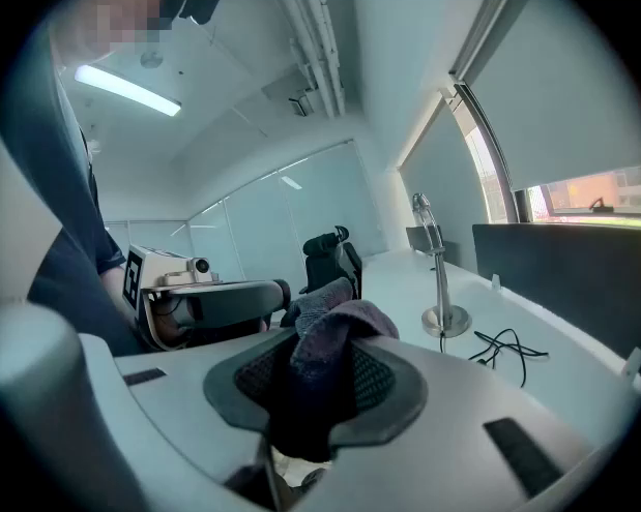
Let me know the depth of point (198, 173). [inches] 102.4 inches
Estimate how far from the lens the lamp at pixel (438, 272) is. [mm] 387 millimeters
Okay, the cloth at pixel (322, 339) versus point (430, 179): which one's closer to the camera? the cloth at pixel (322, 339)
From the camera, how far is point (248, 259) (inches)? 102.7 inches
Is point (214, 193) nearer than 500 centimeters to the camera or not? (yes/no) yes
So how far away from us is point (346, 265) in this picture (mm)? 1598 millimeters
